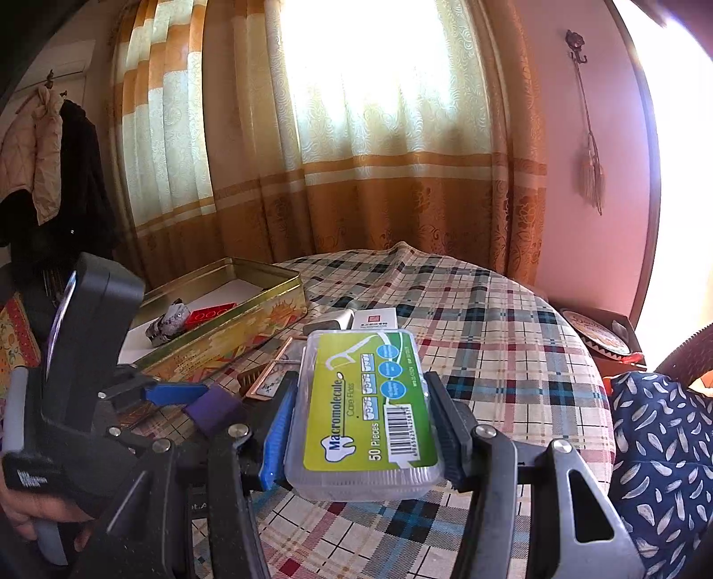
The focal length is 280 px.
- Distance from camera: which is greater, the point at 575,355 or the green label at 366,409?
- the point at 575,355
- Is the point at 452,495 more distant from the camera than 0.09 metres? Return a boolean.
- true
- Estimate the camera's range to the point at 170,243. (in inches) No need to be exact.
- 40 inches
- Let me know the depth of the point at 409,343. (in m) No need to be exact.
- 0.12 metres
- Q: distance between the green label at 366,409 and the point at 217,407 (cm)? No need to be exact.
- 15 centimetres
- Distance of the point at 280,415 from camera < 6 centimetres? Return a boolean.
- false
